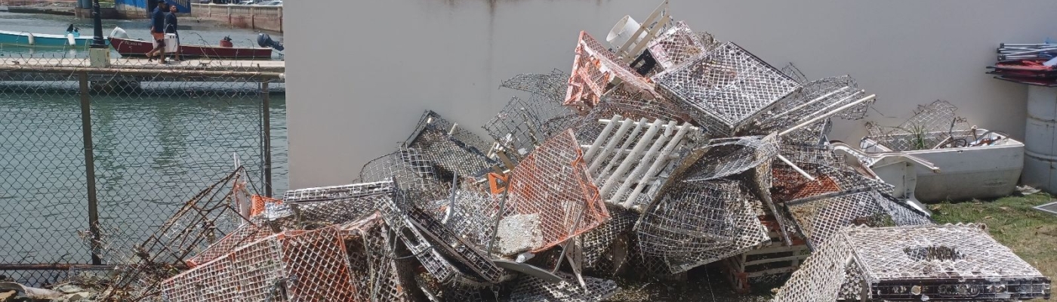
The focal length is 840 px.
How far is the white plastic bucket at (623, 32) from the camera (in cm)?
527.3
